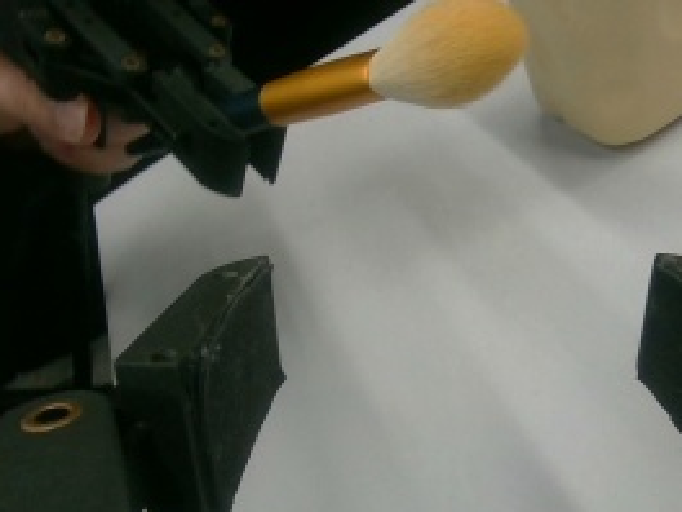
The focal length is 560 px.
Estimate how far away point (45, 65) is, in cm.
17.2
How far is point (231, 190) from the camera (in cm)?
18.4
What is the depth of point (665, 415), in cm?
19.4
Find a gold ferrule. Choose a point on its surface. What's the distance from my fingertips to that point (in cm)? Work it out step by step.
Where the fingertips would meet: at (464, 342), depth ≈ 11.2 cm
Gold ferrule: at (326, 89), depth ≈ 15.4 cm
Forward = object depth − fingertip depth = 15.4 − 11.2 = 4.2 cm
Right of the fingertips ≈ -3.4 cm
Down from the fingertips ≈ -6.7 cm
Straight-line distance = √(forward² + right² + down²) = √(4.2² + (-3.4)² + (-6.7)²) = 8.6 cm
